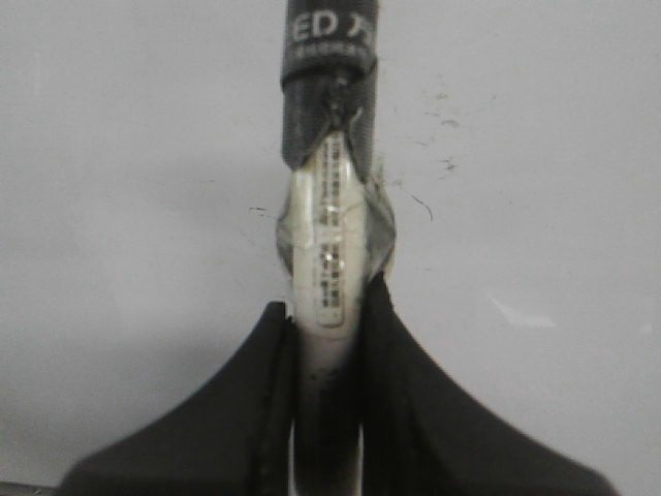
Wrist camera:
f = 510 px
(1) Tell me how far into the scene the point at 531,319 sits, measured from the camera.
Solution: approximately 23.3 cm
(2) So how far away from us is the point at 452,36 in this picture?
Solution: approximately 19.1 cm
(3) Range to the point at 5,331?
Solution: approximately 26.7 cm
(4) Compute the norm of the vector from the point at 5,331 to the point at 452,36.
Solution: approximately 26.1 cm
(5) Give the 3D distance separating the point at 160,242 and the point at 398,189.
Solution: approximately 11.4 cm
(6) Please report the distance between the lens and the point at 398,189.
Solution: approximately 21.7 cm
